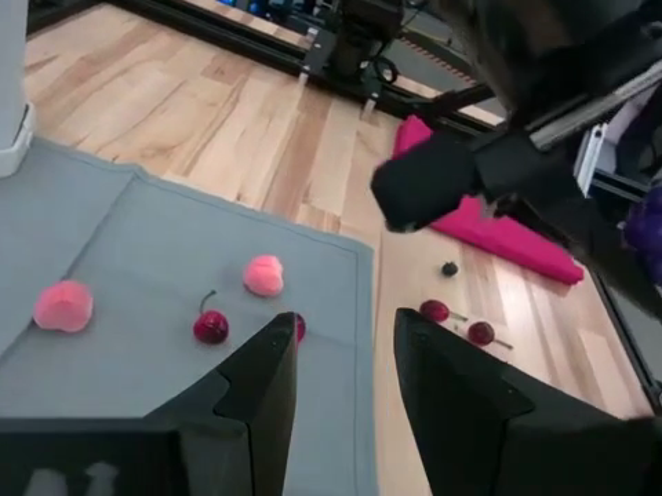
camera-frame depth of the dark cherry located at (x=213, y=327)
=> 29.4 centimetres
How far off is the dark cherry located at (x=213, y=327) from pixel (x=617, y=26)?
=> 25.8 centimetres
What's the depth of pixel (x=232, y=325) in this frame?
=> 31.9 centimetres
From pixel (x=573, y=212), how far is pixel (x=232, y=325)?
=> 22.9 centimetres
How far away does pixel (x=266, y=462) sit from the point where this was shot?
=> 6.8 centimetres
